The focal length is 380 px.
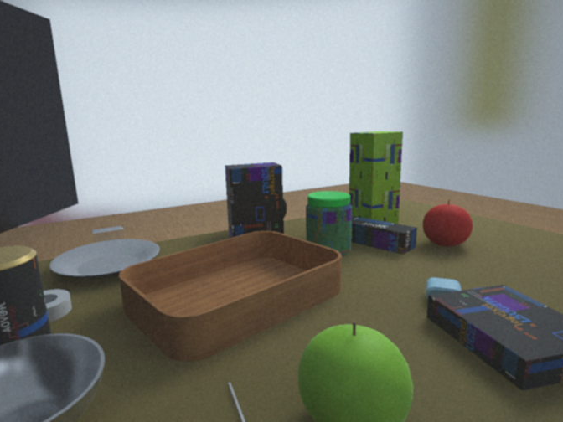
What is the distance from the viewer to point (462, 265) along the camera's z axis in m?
0.62

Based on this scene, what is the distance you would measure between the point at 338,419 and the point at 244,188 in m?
0.44

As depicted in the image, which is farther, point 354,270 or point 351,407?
point 354,270

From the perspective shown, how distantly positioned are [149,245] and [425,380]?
501mm

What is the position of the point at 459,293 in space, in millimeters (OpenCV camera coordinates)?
(204, 96, 456)

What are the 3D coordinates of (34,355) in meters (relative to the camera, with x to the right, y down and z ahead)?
(-0.229, 0.134, 0.333)

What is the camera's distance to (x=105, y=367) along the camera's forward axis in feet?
1.20

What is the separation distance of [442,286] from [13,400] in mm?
472

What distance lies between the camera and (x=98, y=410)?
31.0 centimetres

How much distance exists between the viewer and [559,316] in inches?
15.92

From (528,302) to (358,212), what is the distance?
385 millimetres

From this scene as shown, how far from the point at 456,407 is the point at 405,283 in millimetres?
240

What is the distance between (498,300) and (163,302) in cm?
40.0

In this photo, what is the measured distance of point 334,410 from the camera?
0.844 feet

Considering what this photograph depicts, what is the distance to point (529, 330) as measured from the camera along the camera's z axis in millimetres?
380

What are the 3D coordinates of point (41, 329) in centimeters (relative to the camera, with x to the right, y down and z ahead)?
(-25.6, 12.7, 38.4)

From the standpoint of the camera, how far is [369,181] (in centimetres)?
74.3

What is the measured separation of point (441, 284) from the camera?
0.49 metres

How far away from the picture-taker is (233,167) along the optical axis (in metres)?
0.64
